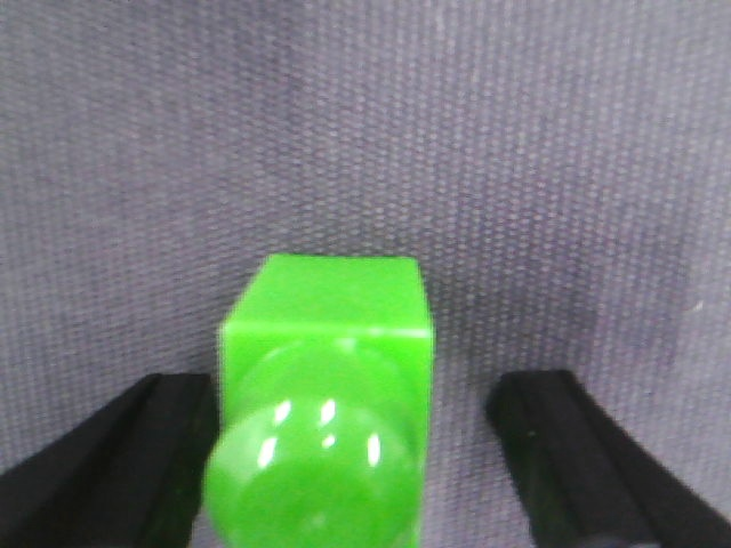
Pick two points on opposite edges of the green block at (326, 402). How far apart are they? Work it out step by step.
Real span ≈ 3.2 cm
Endpoints: (220, 395), (429, 409)
Apparent span = sqrt((429 - 220)^2 + (409 - 395)^2) = 209 px
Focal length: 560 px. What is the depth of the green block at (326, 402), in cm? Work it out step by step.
Distance from the camera = focal length * real span / apparent span = 560 * 3.2 / 209 = 8.6 cm
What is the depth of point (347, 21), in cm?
10.2
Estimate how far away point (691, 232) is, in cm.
10.7
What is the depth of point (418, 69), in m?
0.103
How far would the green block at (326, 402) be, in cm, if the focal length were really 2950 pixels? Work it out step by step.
Distance from the camera = focal length * real span / apparent span = 2950 * 3.2 / 209 = 45.2 cm
